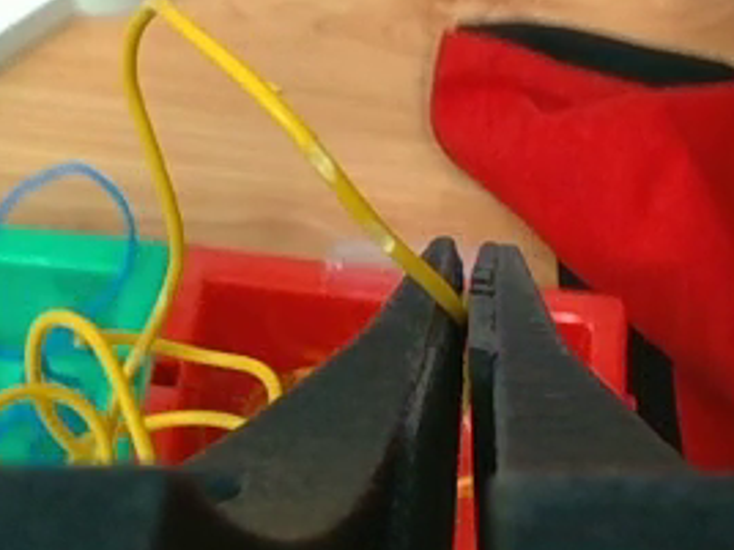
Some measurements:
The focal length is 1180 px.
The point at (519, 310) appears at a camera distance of 116 mm.
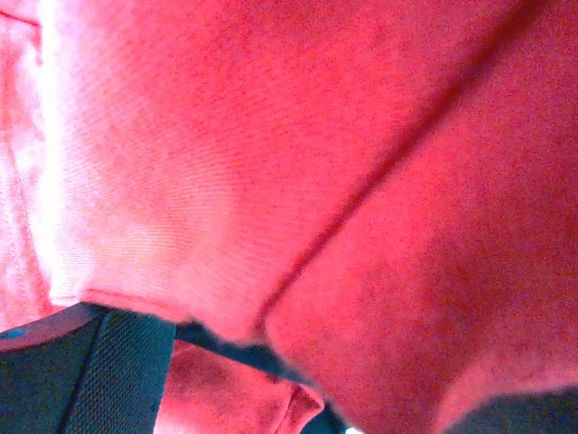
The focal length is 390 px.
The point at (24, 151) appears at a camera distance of 152 mm.
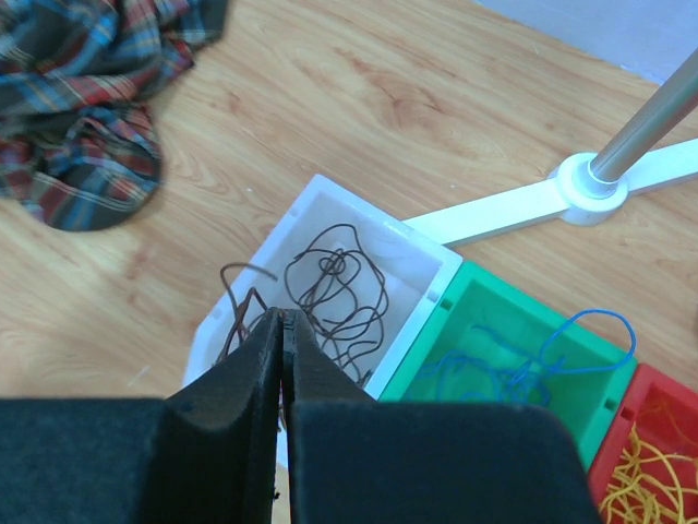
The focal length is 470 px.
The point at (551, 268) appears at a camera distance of 407 mm.
